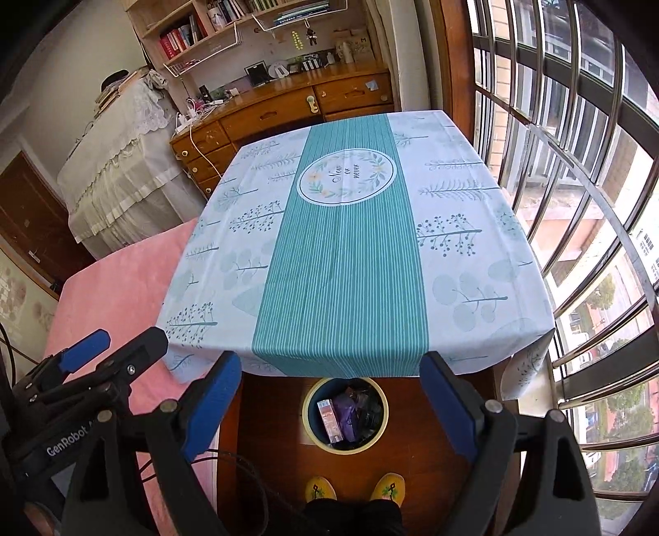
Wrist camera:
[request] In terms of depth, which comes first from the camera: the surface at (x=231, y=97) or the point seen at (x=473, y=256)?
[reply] the point seen at (x=473, y=256)
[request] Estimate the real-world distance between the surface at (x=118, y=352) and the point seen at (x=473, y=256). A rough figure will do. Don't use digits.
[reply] thirty-nine centimetres
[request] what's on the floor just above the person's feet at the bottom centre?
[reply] It's a round bin with some rubbish in it.
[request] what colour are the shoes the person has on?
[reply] They're yellow.
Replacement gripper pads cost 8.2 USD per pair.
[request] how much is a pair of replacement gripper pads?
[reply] 8.2 USD
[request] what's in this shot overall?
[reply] A robot or gripper's dark arms with blue pads face a cloth-covered table in a bedroom, with a bin and someone's feet below, a wooden desk behind and barred windows on the right.
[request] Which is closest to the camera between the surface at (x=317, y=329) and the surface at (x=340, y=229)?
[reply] the surface at (x=317, y=329)
